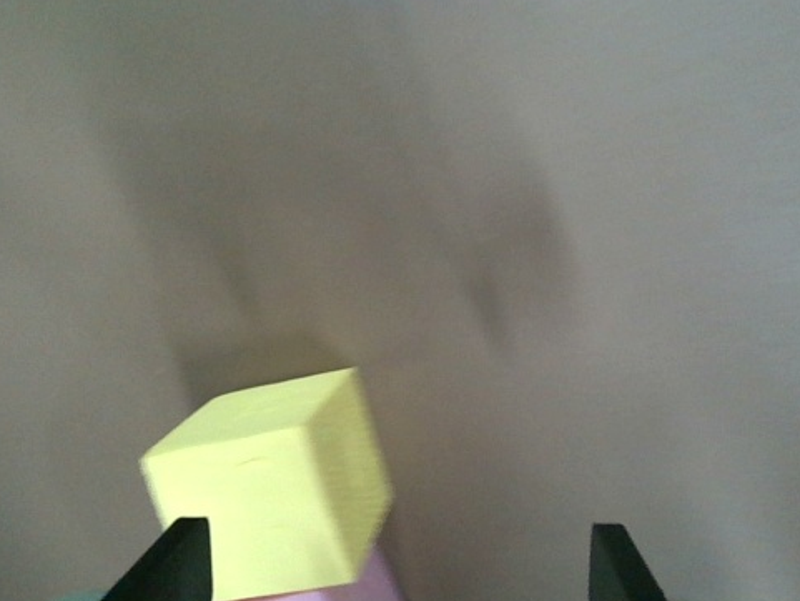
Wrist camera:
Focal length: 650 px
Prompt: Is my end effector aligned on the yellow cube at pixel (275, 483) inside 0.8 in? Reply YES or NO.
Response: NO

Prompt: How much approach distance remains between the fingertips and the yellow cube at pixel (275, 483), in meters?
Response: 0.044 m forward.

